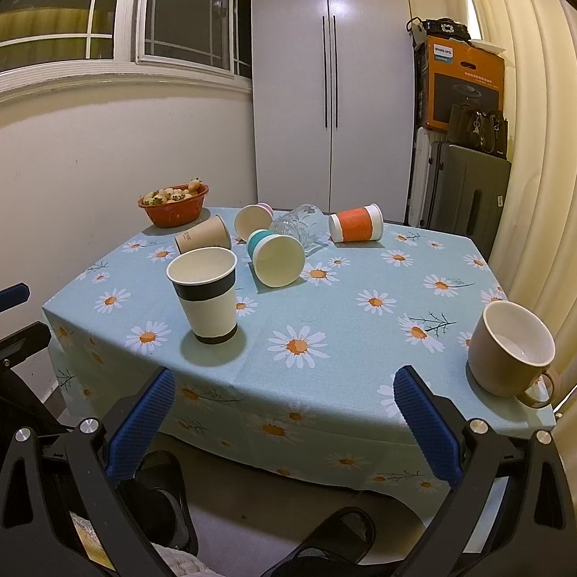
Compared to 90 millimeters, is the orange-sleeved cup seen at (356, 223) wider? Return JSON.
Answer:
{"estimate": false}
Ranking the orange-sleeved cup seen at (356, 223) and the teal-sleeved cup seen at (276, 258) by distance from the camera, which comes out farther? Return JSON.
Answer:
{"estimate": "orange-sleeved cup"}
